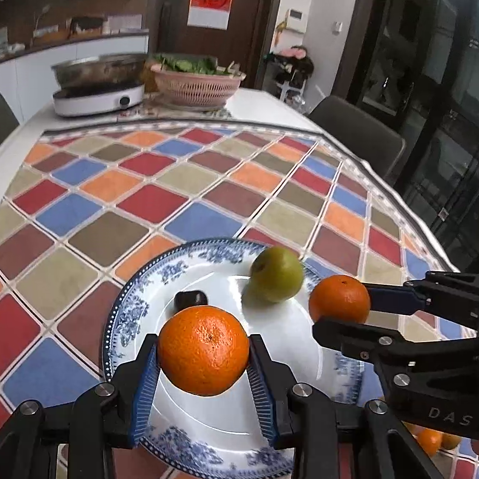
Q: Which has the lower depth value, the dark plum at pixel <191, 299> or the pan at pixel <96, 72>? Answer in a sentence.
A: For the dark plum at pixel <191, 299> versus the pan at pixel <96, 72>, closer to the camera is the dark plum.
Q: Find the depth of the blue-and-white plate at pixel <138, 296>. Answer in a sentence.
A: Measured from the camera, the blue-and-white plate at pixel <138, 296> is 21.4 cm away.
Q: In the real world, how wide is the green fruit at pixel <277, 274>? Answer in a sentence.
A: To grasp the green fruit at pixel <277, 274>, the gripper must open about 4.5 cm.
